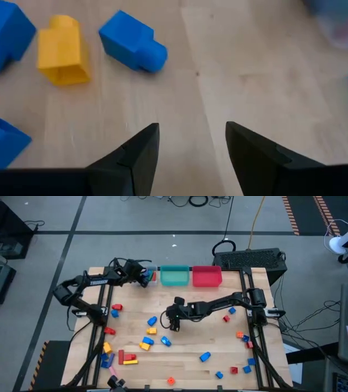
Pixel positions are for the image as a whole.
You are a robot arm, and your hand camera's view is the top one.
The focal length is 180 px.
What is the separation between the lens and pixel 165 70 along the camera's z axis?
18.4 centimetres

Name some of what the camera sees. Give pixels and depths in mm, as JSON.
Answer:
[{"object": "blue block", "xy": [131, 41], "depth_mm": 154}, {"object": "bench", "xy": [246, 70], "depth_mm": 198}]

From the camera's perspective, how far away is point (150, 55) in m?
0.158

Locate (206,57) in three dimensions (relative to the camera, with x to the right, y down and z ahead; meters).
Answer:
(0.036, -0.044, 0.197)

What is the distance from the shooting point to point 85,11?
197mm

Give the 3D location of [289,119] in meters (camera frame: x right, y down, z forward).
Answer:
(0.118, 0.022, 0.183)

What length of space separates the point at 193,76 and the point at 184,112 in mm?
41

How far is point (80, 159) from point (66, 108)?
47 mm

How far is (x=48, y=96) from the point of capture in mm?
158

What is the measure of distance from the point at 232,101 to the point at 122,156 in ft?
0.461

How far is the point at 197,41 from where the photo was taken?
203 millimetres

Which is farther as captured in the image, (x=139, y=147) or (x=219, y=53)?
(x=219, y=53)

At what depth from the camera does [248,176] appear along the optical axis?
77mm

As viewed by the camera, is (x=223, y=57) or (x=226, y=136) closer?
(x=226, y=136)

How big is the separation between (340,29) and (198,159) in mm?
238

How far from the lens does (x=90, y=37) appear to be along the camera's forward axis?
18.6 centimetres

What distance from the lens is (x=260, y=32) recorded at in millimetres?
222

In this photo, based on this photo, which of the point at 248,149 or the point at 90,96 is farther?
the point at 90,96
